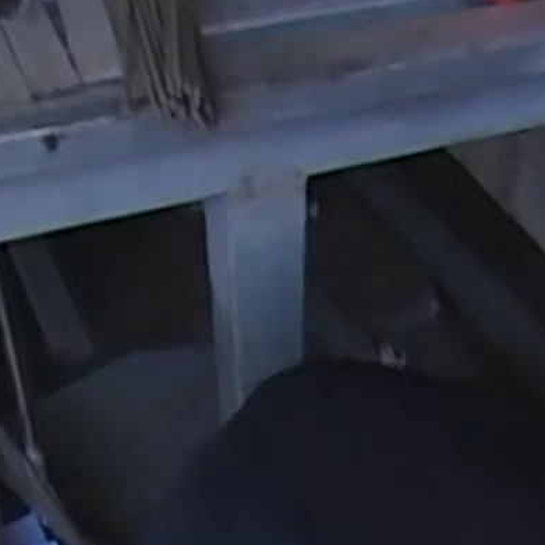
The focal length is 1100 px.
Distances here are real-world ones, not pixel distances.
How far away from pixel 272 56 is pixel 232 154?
0.056 meters

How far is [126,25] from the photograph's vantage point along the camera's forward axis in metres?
0.603

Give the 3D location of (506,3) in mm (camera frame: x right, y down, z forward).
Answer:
(135, -155, 639)

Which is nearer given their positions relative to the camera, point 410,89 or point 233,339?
point 410,89

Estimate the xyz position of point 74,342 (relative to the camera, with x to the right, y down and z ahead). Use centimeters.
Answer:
(-24.0, 8.6, 136.0)

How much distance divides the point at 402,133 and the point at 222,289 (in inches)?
5.82

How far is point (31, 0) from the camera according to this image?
621mm

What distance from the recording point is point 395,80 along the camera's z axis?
601 mm

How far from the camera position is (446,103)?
632mm

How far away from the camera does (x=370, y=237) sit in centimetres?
155.8

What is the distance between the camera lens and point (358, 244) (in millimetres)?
1562

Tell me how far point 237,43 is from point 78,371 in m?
0.873

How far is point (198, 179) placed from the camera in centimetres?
61.6

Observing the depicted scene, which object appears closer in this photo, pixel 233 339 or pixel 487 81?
pixel 487 81

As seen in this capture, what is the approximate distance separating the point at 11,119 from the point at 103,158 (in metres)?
0.047

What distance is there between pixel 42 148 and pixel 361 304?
1111 millimetres

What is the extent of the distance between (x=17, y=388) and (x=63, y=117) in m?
0.886

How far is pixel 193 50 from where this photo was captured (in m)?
0.582

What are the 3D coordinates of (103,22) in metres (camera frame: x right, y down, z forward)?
(-0.089, -0.132, 0.609)

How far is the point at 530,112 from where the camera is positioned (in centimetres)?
68.4
